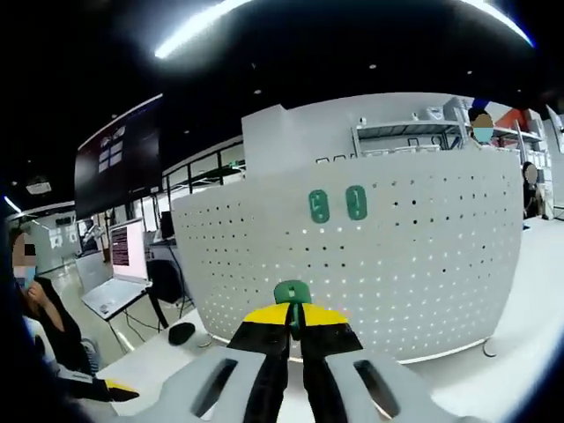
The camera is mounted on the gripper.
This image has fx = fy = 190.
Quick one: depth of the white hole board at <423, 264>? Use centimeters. Roughly 20.8 centimeters.
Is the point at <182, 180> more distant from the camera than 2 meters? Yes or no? Yes.
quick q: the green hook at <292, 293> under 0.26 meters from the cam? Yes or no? Yes.
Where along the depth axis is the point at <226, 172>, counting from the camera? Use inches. Estimated at 151.8 inches.
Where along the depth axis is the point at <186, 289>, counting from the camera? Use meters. 2.024 meters from the camera.
